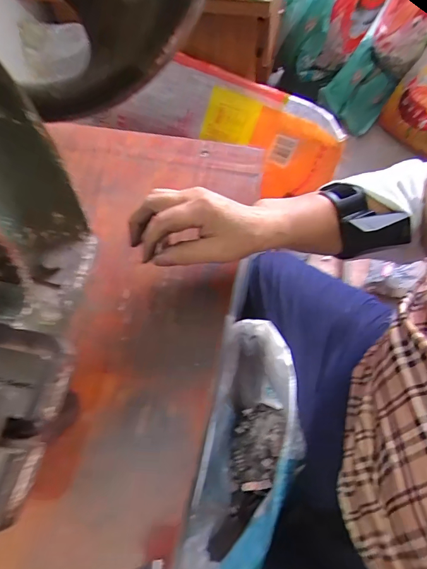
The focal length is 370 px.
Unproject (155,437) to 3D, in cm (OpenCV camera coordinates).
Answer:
(-5.1, 13.3, 32.4)

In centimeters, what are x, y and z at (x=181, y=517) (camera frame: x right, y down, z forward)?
(-2.6, 18.8, 30.0)

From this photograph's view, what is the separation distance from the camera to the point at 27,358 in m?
0.254

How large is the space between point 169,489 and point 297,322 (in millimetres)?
392

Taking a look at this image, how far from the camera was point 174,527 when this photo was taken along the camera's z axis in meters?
0.296

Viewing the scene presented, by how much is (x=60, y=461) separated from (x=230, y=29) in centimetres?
75.1

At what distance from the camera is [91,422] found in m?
0.327

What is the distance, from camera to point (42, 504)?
30.1 centimetres

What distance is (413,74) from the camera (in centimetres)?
134.0

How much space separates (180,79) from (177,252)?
603mm

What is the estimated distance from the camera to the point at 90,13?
25.7 cm

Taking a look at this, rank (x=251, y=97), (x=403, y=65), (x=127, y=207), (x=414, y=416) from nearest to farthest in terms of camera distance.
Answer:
(x=414, y=416), (x=127, y=207), (x=251, y=97), (x=403, y=65)

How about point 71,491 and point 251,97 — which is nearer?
point 71,491

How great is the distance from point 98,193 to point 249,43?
55.6 centimetres

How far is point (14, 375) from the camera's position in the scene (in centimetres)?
25.1

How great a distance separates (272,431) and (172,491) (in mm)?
764

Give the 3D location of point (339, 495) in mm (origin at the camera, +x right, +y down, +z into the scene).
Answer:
(121, 203, 358)

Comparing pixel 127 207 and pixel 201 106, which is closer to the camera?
pixel 127 207

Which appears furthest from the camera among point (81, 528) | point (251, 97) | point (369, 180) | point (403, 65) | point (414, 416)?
point (403, 65)

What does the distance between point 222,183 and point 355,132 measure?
1.325 meters

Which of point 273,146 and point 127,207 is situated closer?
point 127,207

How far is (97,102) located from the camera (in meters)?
0.316

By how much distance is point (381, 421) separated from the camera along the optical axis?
28.4 centimetres
